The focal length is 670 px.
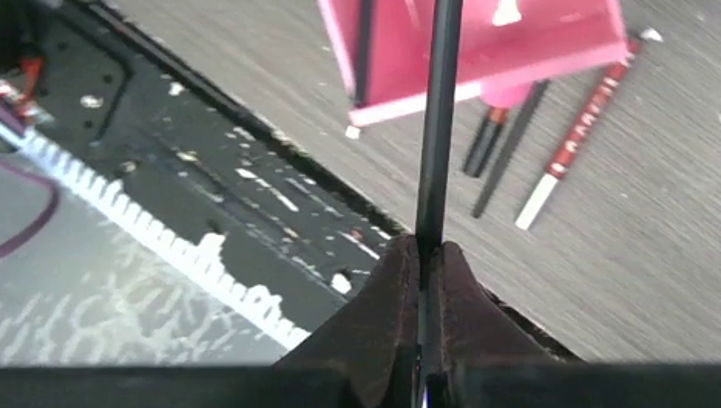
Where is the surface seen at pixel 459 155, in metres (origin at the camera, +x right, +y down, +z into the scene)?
(0.064, -0.031, 0.422)

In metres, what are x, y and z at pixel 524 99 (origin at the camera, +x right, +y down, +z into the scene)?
(0.099, -0.063, 0.392)

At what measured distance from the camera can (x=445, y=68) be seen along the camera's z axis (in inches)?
5.10

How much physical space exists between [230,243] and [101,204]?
4.31 inches

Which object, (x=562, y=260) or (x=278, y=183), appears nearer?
(x=562, y=260)

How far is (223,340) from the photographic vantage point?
533mm

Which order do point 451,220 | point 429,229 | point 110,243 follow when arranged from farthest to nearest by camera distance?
point 110,243 > point 451,220 > point 429,229

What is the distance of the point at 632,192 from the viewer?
1.285ft

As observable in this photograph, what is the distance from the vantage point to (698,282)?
396 mm

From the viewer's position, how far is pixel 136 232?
527 millimetres

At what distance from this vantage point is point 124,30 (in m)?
0.481

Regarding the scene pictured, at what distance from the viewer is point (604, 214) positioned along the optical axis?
0.402 metres

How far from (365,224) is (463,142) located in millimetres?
92

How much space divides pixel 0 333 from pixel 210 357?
0.667ft

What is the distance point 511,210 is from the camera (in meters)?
0.422

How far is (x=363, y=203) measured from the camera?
46.6cm

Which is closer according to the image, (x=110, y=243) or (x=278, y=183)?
(x=278, y=183)

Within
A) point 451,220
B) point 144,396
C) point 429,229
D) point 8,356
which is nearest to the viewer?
point 144,396

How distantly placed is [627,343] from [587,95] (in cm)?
16.8

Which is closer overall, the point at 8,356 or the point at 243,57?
the point at 243,57

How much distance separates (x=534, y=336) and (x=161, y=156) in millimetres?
293

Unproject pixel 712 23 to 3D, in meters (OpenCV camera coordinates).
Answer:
(0.195, -0.100, 0.345)

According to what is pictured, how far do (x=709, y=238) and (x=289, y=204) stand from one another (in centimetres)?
27.6
